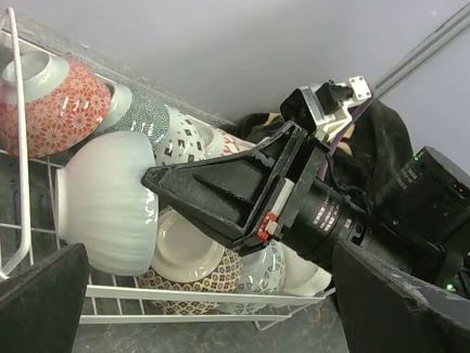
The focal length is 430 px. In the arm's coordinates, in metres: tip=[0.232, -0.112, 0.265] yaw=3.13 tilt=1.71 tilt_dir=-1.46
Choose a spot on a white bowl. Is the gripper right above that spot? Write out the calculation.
White bowl: pixel (105, 211)
Where the gripper would land: below the image
Error right in the image ≈ 0.004 m
Error up in the image ≈ 0.119 m
Image right, in the arm's axes = (cos(yaw), sin(yaw)) = (cos(3.13), sin(3.13)) = (-1.000, 0.012)
Image up, in the arm's axes = (-sin(yaw), cos(yaw)) = (-0.012, -1.000)
Move = error right × image right + error up × image up = 0.004 × (-1.000, 0.012) + 0.119 × (-0.012, -1.000) = (-0.005, -0.119) m
New position = tip + move = (0.232, -0.112) + (-0.005, -0.119) = (0.227, -0.231) m
Length of the move = √((-0.005)² + (-0.119)²) = 0.119 m
Lined up (within 0.02 m)? 0.119 ≥ 0.02, so no
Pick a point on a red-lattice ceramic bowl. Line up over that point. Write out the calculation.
Red-lattice ceramic bowl: pixel (67, 99)
Where the gripper would land: below the image
Error right in the image ≈ -0.053 m
Error up in the image ≈ 0.240 m
Image right, in the arm's axes = (cos(yaw), sin(yaw)) = (cos(3.13), sin(3.13)) = (-1.000, 0.012)
Image up, in the arm's axes = (-sin(yaw), cos(yaw)) = (-0.012, -1.000)
Move = error right × image right + error up × image up = -0.053 × (-1.000, 0.012) + 0.240 × (-0.012, -1.000) = (0.050, -0.241) m
New position = tip + move = (0.232, -0.112) + (0.050, -0.241) = (0.282, -0.353) m
Length of the move = √(0.050² + (-0.241)²) = 0.246 m
Lined up before moving (within 0.02 m)? 0.246 ≥ 0.02, so no
